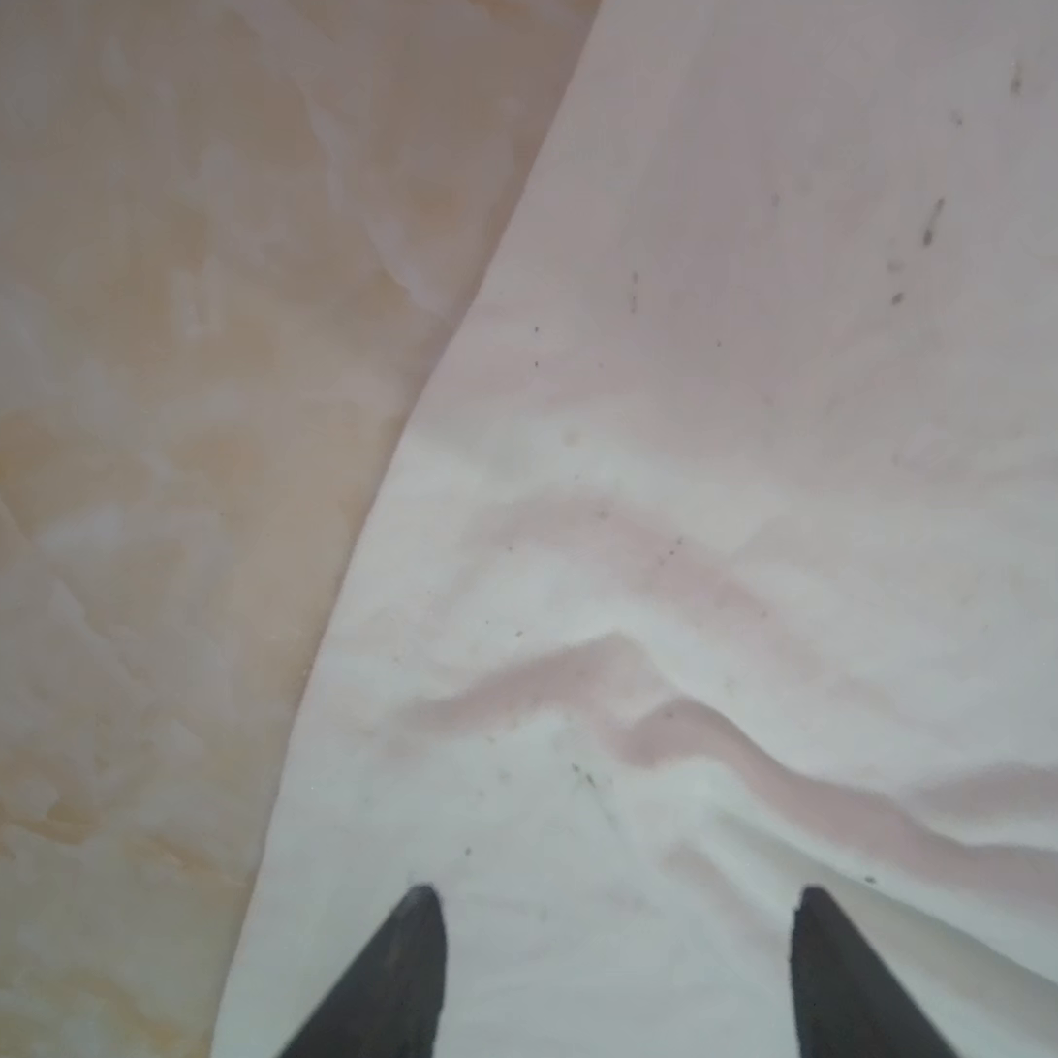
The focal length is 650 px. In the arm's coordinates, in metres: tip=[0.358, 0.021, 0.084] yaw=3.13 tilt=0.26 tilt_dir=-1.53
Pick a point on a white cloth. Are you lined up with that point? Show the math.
White cloth: pixel (962, 544)
Going straight down, the gripper lands at: (613, 700)
Gap right in the image ≈ 0.085 m
Gap up in the image ≈ 0.039 m
Image right, in the arm's axes = (cos(yaw), sin(yaw)) = (cos(3.13), sin(3.13)) = (-1.000, 0.012)
Image up, in the arm's axes = (-sin(yaw), cos(yaw)) = (-0.012, -1.000)
Move = gap right × image right + gap up × image up = 0.085 × (-1.000, 0.012) + 0.039 × (-0.012, -1.000) = (-0.085, -0.038) m
Goal = tip + move = (0.358, 0.021) + (-0.085, -0.038) = (0.273, -0.017) m
Distance to move = √((-0.085)² + (-0.038)²) = 0.093 m
Lined up (within 0.02 m)? 0.093 ≥ 0.02, so no
